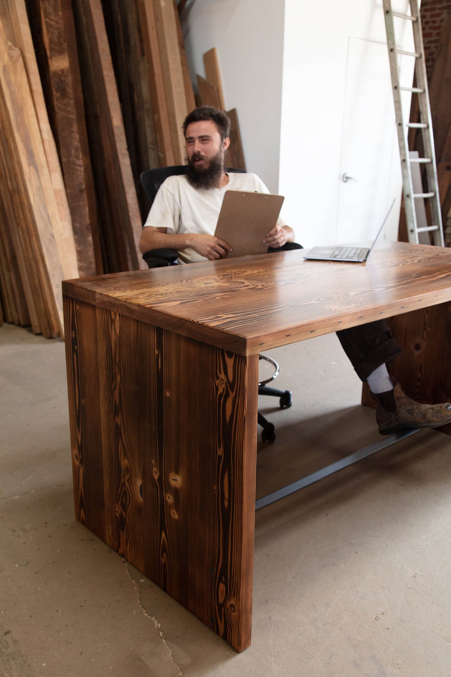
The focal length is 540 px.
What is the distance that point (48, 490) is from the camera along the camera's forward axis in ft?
6.26

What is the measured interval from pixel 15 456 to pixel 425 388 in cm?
177

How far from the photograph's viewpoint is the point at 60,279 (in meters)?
3.58

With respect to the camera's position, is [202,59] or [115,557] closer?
[115,557]

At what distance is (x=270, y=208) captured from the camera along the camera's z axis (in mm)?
2240

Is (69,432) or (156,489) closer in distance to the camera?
(156,489)

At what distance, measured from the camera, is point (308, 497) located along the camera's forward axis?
189 cm

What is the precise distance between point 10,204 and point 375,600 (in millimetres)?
3271

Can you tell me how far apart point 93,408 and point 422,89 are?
4.21m

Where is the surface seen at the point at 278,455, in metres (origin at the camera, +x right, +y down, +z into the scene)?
(0.21, 0.47, 2.15)

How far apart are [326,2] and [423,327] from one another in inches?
116

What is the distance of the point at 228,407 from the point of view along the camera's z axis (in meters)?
1.15

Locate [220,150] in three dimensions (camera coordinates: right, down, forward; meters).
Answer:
(-0.03, -0.96, 2.75)

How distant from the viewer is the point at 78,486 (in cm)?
170

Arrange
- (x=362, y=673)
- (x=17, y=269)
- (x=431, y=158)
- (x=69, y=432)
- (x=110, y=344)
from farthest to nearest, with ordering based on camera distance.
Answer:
(x=431, y=158) > (x=17, y=269) > (x=69, y=432) > (x=110, y=344) > (x=362, y=673)

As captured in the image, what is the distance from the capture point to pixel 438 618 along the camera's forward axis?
53.4 inches

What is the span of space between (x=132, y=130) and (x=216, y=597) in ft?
13.1

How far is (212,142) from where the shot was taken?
2725 mm

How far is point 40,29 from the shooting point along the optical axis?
12.2 feet

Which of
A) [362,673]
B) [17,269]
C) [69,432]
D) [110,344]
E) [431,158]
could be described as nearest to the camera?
[362,673]

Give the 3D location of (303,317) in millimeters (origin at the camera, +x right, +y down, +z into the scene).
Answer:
(183, -48, 1252)

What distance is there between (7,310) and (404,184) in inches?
129

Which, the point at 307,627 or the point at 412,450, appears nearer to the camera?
the point at 307,627
